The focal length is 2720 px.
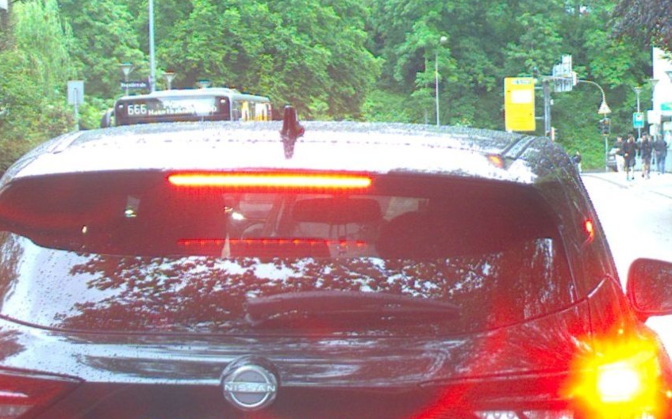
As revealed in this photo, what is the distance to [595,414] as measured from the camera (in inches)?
204

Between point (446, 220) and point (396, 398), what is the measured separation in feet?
1.36

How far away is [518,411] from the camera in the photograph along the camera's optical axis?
5.19m

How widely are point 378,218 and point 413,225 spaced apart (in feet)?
0.41

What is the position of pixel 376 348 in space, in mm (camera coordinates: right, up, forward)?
(76, -261, 5126)

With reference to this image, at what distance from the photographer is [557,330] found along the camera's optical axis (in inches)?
202

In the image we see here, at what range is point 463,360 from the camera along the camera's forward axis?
5.21 m

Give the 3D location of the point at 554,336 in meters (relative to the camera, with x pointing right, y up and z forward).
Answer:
(0.42, -0.24, 5.27)

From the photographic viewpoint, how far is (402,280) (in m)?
5.21

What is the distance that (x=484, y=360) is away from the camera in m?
5.22

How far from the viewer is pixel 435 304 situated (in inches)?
204

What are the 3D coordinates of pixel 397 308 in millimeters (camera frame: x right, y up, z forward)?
(115, -186, 5118)

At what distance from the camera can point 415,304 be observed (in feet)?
17.0

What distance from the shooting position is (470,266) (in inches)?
214
